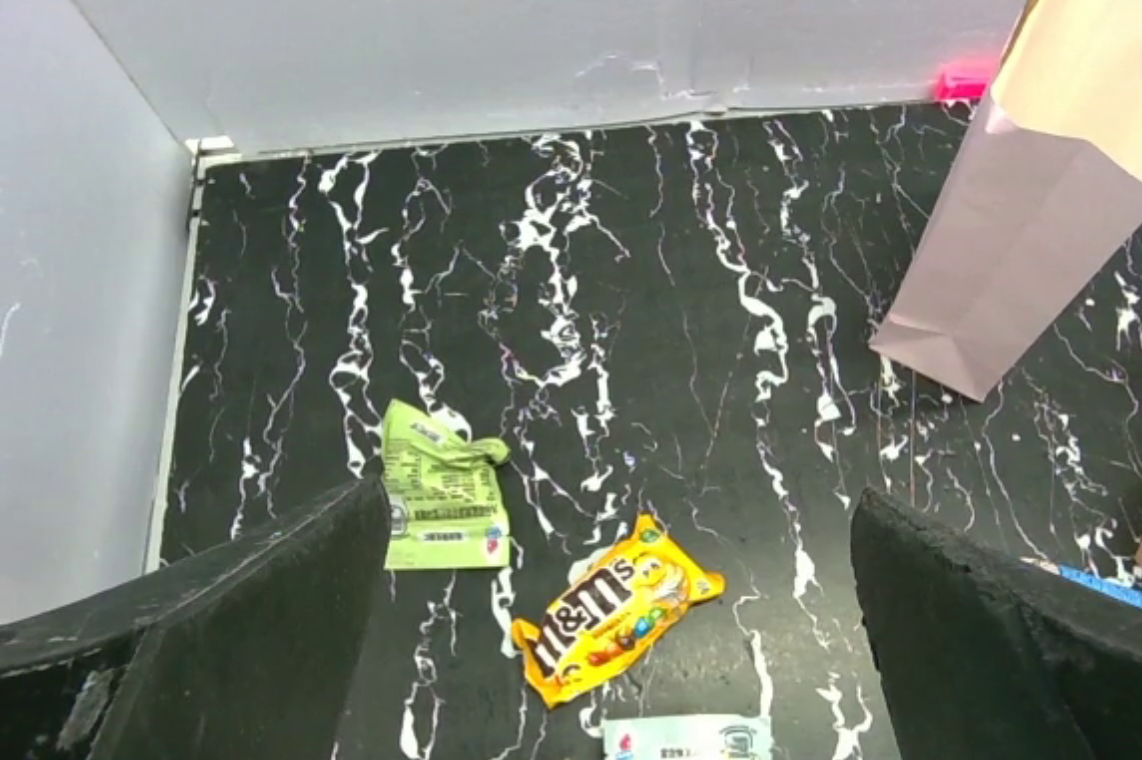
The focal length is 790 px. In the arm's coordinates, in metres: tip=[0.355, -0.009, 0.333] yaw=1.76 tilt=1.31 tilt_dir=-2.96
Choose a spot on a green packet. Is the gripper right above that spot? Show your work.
Green packet: at (450, 523)
Where the gripper would land: (605, 681)
Error right in the image ≈ -0.093 m
Error up in the image ≈ 0.089 m
Image right, in the arm's axes = (cos(yaw), sin(yaw)) = (cos(1.76), sin(1.76)) = (-0.188, 0.982)
Image up, in the arm's axes = (-sin(yaw), cos(yaw)) = (-0.982, -0.188)
Move = error right × image right + error up × image up = -0.093 × (-0.188, 0.982) + 0.089 × (-0.982, -0.188) = (-0.070, -0.108) m
Goal = tip + move = (0.355, -0.009) + (-0.070, -0.108) = (0.285, -0.117) m
Distance to move = √((-0.070)² + (-0.108)²) = 0.129 m
Lined up (within 0.02 m)? 0.129 ≥ 0.02, so no
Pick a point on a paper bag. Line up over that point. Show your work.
Paper bag: at (1067, 158)
Where the gripper would land: (605, 681)
Error right in the image ≈ 0.200 m
Error up in the image ≈ 0.199 m
Image right, in the arm's axes = (cos(yaw), sin(yaw)) = (cos(1.76), sin(1.76)) = (-0.188, 0.982)
Image up, in the arm's axes = (-sin(yaw), cos(yaw)) = (-0.982, -0.188)
Move = error right × image right + error up × image up = 0.200 × (-0.188, 0.982) + 0.199 × (-0.982, -0.188) = (-0.233, 0.159) m
Goal = tip + move = (0.355, -0.009) + (-0.233, 0.159) = (0.122, 0.150) m
Distance to move = √((-0.233)² + 0.159²) = 0.282 m
Lined up to begin with (within 0.02 m)? 0.282 ≥ 0.02, so no
